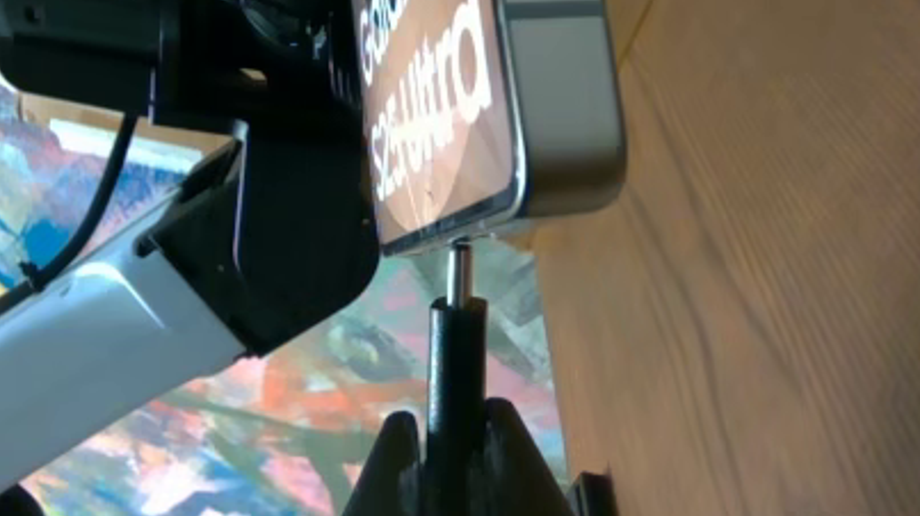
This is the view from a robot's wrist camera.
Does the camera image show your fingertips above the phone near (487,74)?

no

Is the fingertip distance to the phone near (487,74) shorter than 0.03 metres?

no

